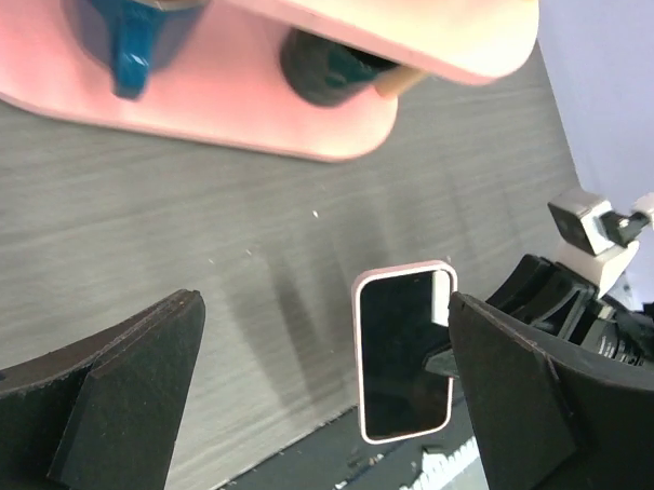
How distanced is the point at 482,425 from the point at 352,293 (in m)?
0.17

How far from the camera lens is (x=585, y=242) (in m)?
0.30

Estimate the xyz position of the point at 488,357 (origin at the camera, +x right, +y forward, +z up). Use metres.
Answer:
(0.044, 0.114, -0.031)

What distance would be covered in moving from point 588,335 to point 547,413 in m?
0.25

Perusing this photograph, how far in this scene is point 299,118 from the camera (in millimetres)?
391

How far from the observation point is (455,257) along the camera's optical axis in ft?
1.68

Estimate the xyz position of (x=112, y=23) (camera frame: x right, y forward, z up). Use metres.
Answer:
(-0.120, 0.239, 0.124)

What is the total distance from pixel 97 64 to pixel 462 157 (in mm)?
415

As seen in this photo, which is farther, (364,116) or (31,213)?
(364,116)

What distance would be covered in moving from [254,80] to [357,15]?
0.17 metres

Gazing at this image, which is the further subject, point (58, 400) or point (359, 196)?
point (359, 196)

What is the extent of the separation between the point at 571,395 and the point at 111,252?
1.051 ft

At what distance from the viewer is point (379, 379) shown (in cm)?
31.2

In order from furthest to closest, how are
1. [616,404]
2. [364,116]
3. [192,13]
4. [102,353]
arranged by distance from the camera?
[364,116], [192,13], [102,353], [616,404]

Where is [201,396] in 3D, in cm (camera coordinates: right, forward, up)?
(-10.0, 33.6, -12.1)

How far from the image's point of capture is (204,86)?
34.8 centimetres

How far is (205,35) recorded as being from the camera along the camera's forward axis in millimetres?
356

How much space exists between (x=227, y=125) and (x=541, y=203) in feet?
1.59

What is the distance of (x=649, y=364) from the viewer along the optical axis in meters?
0.30

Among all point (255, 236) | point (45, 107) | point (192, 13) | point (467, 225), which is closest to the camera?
point (192, 13)

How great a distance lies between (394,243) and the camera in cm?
46.3

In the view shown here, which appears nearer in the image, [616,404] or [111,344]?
[616,404]

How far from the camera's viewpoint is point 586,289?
28.7 cm
